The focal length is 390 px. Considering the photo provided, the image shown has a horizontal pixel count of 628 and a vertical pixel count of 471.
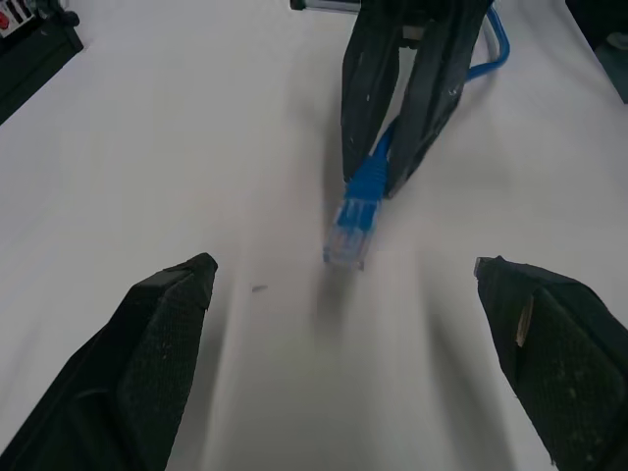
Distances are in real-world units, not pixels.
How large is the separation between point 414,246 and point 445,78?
0.218 feet

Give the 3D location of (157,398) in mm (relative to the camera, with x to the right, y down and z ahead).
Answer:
(-28, 29, 68)

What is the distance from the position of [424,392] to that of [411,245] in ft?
0.189

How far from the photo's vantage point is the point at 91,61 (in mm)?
259

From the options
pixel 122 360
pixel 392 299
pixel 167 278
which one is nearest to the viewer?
pixel 122 360

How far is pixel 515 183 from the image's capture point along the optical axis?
0.572ft

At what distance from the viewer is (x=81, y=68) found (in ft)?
0.837

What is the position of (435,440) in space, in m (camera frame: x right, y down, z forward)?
(0.037, 0.063, 0.119)

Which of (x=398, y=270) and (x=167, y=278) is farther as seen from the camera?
(x=398, y=270)

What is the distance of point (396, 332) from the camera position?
0.458 feet

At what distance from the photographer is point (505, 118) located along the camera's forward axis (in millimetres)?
201

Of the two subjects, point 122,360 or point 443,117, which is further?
point 443,117

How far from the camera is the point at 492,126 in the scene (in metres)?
0.198

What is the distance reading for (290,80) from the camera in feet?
0.745

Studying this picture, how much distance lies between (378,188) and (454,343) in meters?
0.061

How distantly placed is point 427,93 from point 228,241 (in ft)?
0.319

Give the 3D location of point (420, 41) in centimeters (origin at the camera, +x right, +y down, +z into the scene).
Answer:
(3.5, -6.4, 12.6)

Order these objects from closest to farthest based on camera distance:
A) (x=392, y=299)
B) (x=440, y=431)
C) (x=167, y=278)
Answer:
(x=167, y=278), (x=440, y=431), (x=392, y=299)

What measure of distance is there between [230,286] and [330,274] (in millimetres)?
40

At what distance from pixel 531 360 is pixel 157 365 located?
71 mm

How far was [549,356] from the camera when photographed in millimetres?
71

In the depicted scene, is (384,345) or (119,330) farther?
(384,345)

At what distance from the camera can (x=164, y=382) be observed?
0.071 meters
